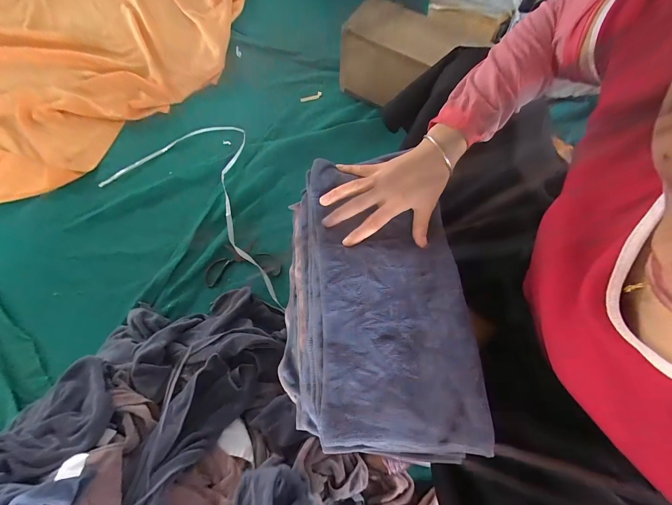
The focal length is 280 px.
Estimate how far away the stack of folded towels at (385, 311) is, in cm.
36.4
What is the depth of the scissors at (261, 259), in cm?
75.5
